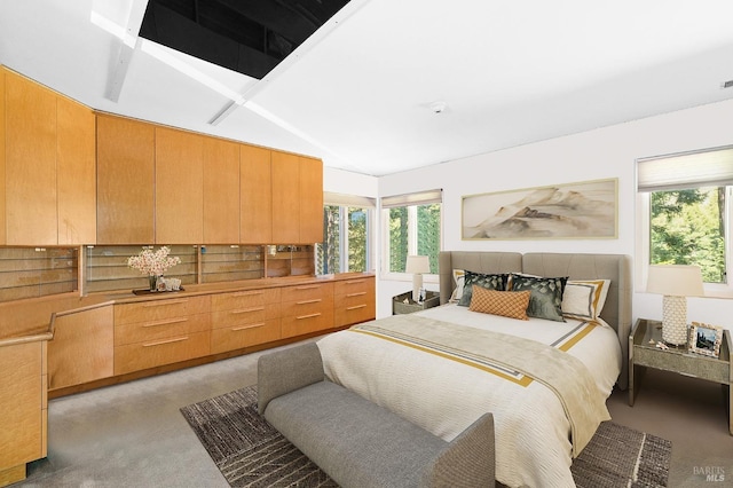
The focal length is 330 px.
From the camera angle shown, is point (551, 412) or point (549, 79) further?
point (549, 79)

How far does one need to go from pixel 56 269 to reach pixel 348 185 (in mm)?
3620

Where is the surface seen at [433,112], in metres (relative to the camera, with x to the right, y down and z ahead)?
(0.60, -1.17, 2.94)

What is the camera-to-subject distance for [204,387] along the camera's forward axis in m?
2.99

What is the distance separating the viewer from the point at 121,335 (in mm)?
2965

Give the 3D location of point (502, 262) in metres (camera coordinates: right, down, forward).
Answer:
(1.57, 0.22, 3.79)

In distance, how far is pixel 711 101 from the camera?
2.70 meters

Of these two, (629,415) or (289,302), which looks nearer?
(629,415)

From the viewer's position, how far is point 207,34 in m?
1.72

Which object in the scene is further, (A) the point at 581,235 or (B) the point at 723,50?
(A) the point at 581,235

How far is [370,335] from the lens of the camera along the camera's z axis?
2.44m

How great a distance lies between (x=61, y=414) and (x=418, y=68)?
3.66 m

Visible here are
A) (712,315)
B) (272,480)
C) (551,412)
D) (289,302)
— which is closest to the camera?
(551,412)

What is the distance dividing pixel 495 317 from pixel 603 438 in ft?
3.54

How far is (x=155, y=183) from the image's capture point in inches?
130

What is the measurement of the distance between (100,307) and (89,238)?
2.05 ft

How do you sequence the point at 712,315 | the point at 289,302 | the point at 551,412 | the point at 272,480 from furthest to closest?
the point at 289,302 > the point at 712,315 > the point at 272,480 > the point at 551,412

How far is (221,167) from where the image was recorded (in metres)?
3.76

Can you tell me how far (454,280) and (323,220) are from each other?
205 cm

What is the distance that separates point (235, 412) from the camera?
2.54 meters

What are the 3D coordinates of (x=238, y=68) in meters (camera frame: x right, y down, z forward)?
(-0.81, -1.11, 2.07)

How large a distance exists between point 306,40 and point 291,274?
339cm

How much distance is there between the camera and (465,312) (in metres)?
3.20
